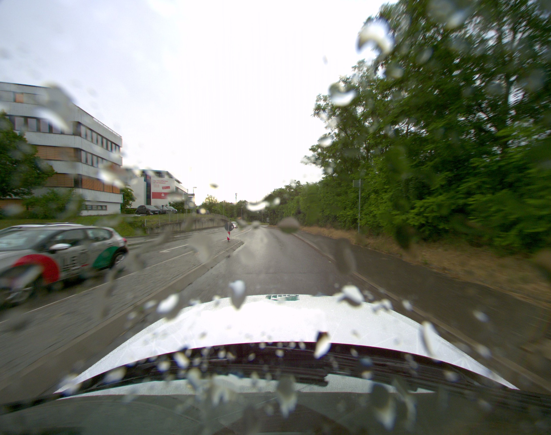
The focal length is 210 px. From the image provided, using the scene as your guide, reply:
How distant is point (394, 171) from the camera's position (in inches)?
339

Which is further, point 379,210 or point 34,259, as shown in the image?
point 379,210

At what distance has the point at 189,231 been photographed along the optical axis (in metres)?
30.5

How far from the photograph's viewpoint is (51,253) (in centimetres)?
445

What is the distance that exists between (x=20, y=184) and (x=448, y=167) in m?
33.6

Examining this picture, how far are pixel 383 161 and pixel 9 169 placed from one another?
99.1ft

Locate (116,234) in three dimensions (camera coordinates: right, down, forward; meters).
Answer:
(-5.16, 0.57, 6.54)

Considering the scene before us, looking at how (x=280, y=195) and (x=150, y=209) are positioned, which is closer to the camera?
(x=150, y=209)

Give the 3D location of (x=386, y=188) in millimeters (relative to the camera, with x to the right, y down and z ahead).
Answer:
(4921, -1262, 9504)

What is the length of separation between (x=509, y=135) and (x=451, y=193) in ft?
8.75

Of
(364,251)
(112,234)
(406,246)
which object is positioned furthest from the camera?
(364,251)

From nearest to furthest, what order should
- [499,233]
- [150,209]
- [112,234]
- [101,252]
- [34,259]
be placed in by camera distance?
[34,259], [499,233], [101,252], [112,234], [150,209]

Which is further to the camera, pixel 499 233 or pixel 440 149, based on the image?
pixel 440 149

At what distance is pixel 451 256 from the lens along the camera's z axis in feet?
18.8

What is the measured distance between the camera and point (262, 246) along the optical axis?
37.1 feet

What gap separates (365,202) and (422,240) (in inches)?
174

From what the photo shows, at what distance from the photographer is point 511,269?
4265mm

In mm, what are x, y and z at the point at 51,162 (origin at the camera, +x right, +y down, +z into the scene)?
(-27368, -6397, 24791)

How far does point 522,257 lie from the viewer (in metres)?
3.97

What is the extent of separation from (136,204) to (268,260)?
204 ft

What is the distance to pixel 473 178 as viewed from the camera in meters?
5.54

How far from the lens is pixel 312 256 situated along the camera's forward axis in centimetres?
824

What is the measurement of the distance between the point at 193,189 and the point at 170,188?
25398 millimetres
